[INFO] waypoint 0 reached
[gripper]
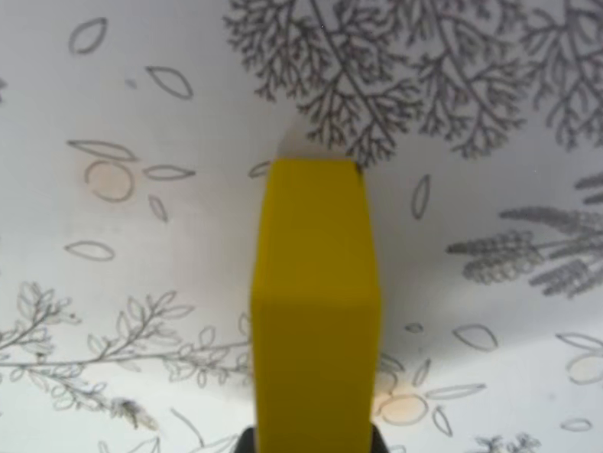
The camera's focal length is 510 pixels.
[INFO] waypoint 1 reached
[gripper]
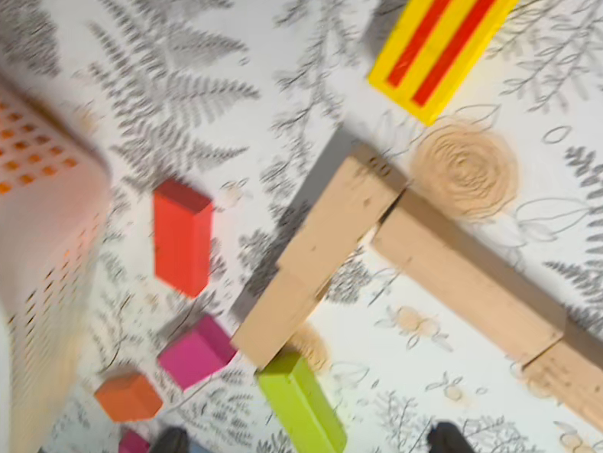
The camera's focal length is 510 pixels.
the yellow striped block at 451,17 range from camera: 0.15 m
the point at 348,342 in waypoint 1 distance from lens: 0.28 m
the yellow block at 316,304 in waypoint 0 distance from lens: 0.06 m
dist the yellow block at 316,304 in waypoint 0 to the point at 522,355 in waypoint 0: 0.06 m
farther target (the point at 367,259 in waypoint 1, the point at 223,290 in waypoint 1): The point at 223,290 in waypoint 1
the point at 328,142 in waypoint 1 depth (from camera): 0.22 m
